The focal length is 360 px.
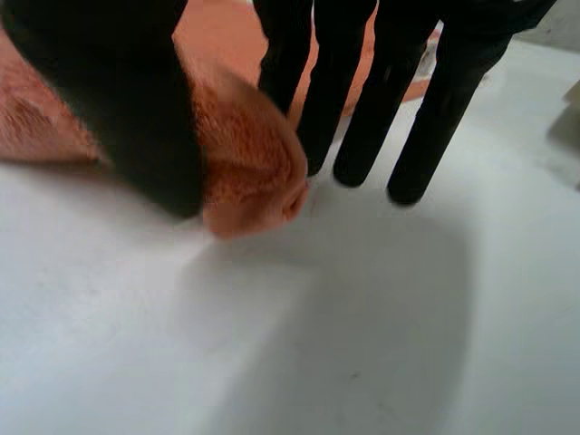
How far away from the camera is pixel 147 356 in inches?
4.34

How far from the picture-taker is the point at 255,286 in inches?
5.25

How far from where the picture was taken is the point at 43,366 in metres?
0.106

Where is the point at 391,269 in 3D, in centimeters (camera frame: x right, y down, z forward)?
(4.3, 2.2, 14.5)

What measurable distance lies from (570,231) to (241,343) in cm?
16.7

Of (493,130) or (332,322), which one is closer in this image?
(332,322)

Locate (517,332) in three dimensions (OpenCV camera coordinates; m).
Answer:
(0.084, 0.043, 0.128)

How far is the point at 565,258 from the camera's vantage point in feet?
0.520

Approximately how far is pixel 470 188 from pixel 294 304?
0.126m

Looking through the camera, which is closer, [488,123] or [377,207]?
[377,207]

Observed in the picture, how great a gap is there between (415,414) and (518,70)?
0.406 metres

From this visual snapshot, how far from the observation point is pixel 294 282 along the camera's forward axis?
137mm

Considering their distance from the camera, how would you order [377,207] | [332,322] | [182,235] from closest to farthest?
1. [332,322]
2. [182,235]
3. [377,207]

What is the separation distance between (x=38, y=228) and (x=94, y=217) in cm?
2.1

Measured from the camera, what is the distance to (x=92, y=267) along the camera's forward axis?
133mm

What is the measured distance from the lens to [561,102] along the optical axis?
1.012 feet

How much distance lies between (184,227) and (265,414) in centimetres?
8.2

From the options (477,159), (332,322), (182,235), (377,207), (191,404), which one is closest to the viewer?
(191,404)

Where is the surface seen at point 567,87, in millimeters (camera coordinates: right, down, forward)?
(274, -124, 345)

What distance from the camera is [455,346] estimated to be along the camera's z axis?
122 millimetres

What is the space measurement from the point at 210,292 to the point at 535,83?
1.246ft

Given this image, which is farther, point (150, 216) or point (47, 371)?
point (150, 216)

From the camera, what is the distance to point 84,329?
0.378 feet
